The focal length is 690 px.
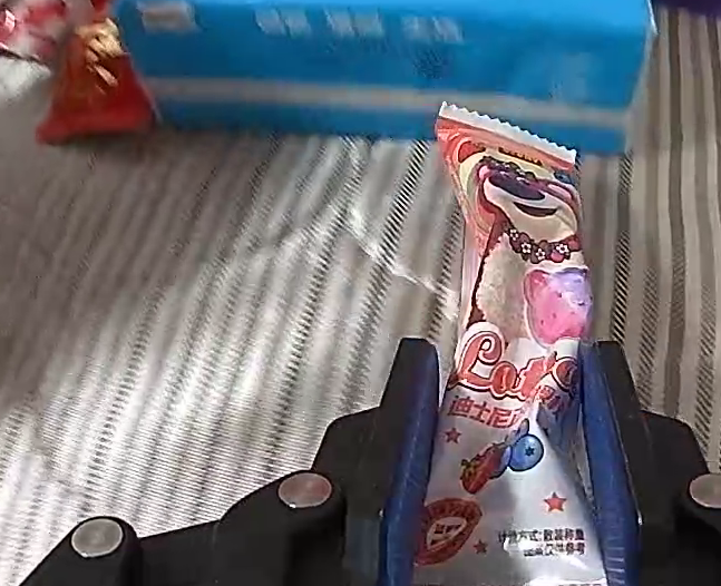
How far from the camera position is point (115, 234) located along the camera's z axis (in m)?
0.21

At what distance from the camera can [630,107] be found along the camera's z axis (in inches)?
6.85

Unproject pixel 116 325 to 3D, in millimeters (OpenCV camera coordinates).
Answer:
(-72, 11, 194)

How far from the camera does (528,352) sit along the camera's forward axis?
0.11 m

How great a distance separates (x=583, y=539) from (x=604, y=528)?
0.01m

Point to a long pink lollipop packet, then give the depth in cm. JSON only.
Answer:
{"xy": [519, 232], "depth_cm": 12.9}

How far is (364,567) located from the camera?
7.7 cm

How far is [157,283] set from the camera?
199mm

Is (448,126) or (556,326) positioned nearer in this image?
(556,326)

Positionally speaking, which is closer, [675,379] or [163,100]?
[675,379]

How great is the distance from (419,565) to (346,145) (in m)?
0.14

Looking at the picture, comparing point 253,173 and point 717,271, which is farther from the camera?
point 253,173

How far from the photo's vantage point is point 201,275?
0.20 m

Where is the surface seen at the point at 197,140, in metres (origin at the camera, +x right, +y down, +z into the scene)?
(-0.056, -0.049, 0.224)

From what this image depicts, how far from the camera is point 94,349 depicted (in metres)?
0.19

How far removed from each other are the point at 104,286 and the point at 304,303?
0.07m

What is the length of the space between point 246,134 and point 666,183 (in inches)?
5.35

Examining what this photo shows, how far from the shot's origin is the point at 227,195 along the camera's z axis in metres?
0.21
